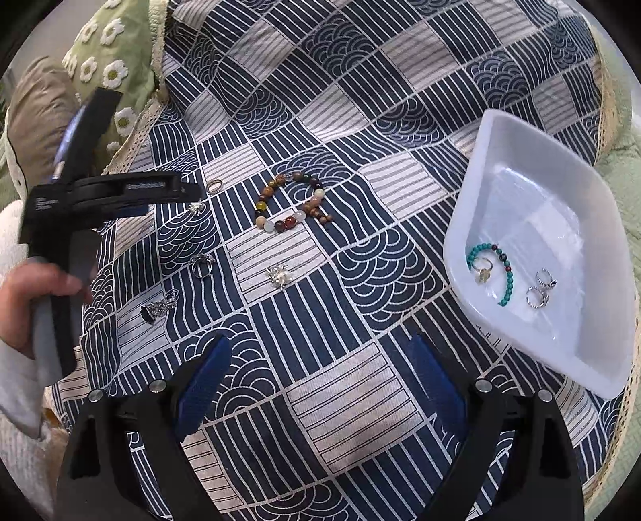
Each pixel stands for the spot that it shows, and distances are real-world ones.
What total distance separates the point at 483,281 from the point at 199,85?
0.454m

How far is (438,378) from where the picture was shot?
79 mm

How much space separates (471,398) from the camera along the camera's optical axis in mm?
63

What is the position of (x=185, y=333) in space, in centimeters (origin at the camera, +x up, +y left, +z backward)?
(-6.1, 11.4, -18.2)

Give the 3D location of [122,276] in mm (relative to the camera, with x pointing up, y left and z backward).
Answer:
(-17, 225, -217)

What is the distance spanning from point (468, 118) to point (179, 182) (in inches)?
12.94

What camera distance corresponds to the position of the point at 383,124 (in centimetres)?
28.3

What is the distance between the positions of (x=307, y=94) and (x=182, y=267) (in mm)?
267

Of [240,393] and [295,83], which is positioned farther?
[295,83]

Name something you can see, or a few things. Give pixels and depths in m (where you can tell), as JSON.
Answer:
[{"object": "turquoise bracelet", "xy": [501, 273]}, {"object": "silver ring", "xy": [202, 263]}, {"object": "white tray", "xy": [481, 200]}, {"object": "dark pendant", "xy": [157, 307], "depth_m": 0.194}]

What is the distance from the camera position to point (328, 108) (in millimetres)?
289

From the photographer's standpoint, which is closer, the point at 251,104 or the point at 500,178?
the point at 500,178

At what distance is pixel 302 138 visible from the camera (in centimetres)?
29.3

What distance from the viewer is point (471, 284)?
11.3 centimetres

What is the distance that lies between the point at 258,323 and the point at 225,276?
2.15 inches

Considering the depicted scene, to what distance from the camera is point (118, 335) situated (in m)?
0.183

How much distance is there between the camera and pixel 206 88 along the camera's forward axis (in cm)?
29.2
